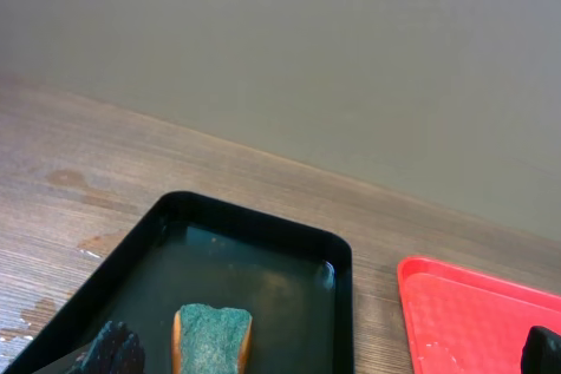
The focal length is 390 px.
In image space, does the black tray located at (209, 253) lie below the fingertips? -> no
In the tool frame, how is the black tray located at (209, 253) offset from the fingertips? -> 11.6 centimeters to the left; 11.9 centimeters down; 23.5 centimeters forward
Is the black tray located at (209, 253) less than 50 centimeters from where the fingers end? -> yes
